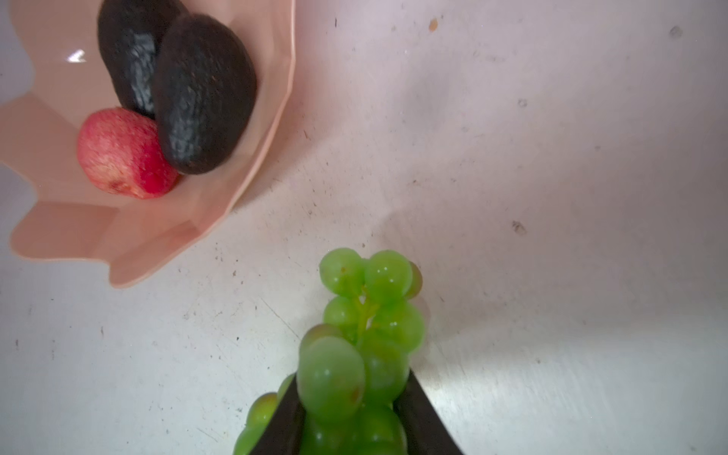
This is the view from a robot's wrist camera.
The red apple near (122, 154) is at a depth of 0.161 metres.
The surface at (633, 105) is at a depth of 0.137 metres.
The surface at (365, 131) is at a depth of 0.176 metres.
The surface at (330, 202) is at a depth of 0.179 metres.
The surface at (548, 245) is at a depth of 0.142 metres.
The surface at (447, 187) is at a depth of 0.160 metres.
